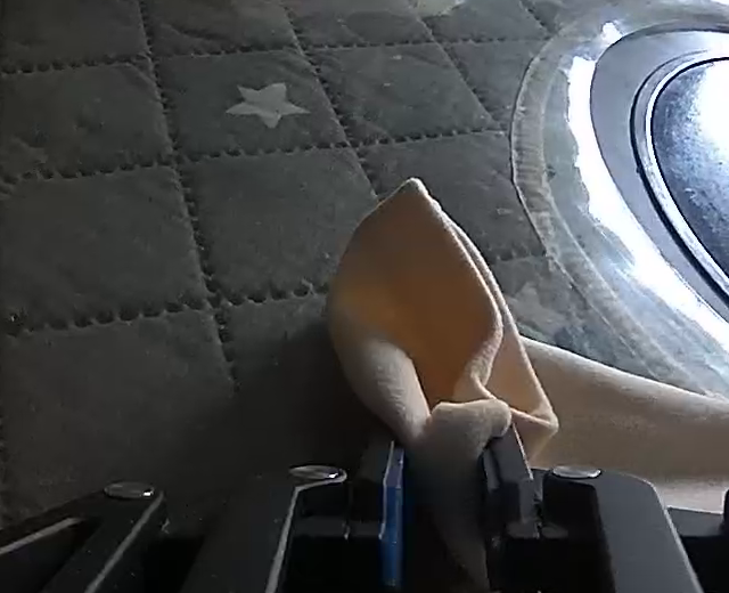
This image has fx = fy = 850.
Please estimate how far pixel [572, 417] lies from pixel [384, 149]. (Unit: centimeters) Round it. Digits only. 11
In three-dimensional space, how far apart are pixel [47, 492] and pixel [603, 414], in centimeters? Round it. Digits only. 12
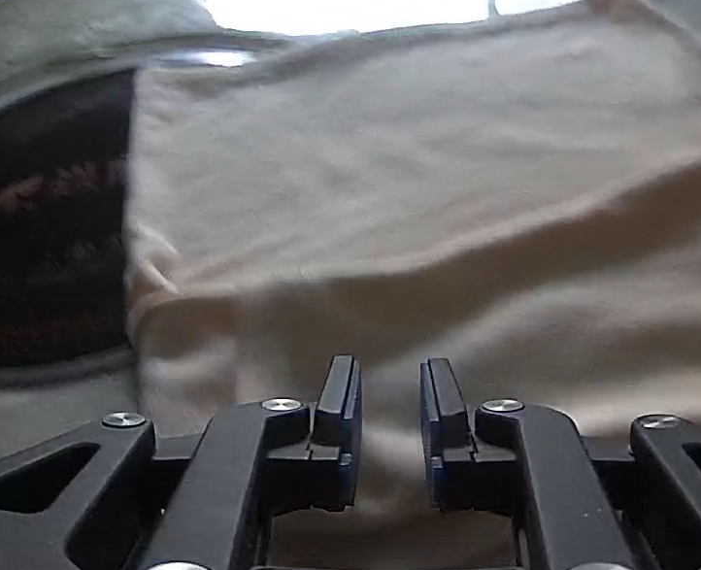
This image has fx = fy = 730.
Please estimate how far pixel [278, 160] lies from pixel [6, 227]. (Unit: centimeters) Round it. Digits only. 12
In three-dimensional space, how far apart are pixel [169, 124] and pixel [82, 237], in centimeters? Round it. Digits only. 8
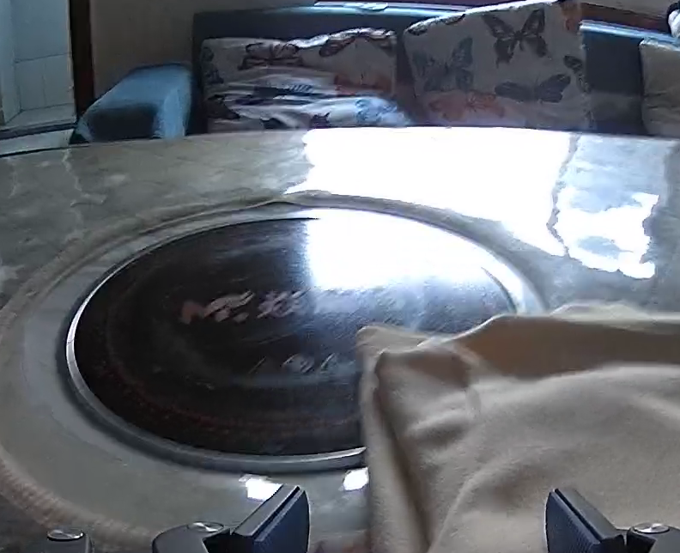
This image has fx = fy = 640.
Please estimate how far pixel [654, 81] lies from pixel [258, 105]. (Unit: centimeters) Round it. Digits only. 143
In three-dimensional space, how far apart are pixel [615, 39] and pixel [73, 340], in centimeters? Round it. Digits only. 230
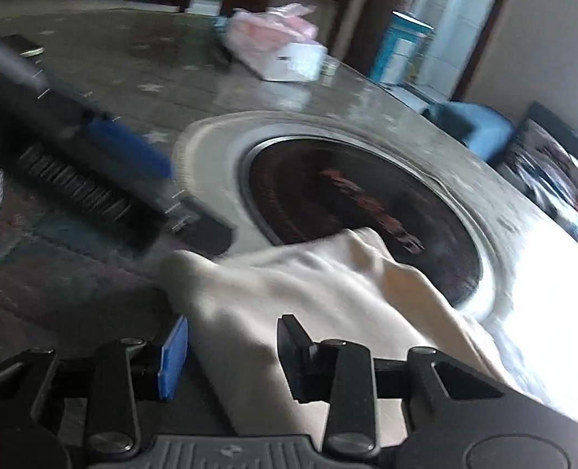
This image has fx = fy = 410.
Please estimate how far pixel [216, 356] lies from pixel [484, 356]. (Unit: centimeters) Round it. Digits only. 16
In three-dimensional space, how far apart are pixel [241, 42] and pixel [165, 72], in centimeters? Round it. Digits only. 14
